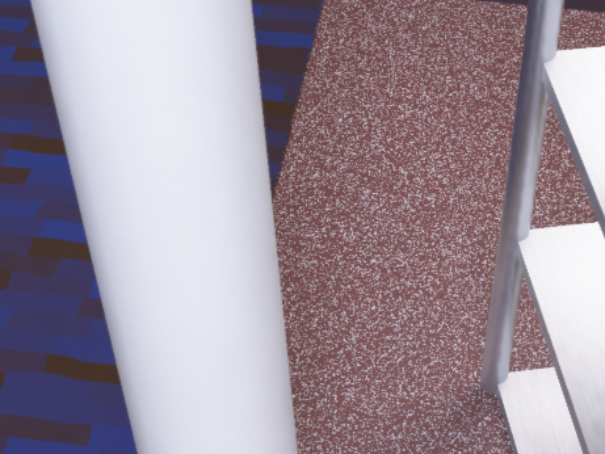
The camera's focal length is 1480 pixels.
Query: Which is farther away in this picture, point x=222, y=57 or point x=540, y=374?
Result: Point x=540, y=374.
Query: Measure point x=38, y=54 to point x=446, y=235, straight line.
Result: About 1.656 m.
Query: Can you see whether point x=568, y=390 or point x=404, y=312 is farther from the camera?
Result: Point x=404, y=312.
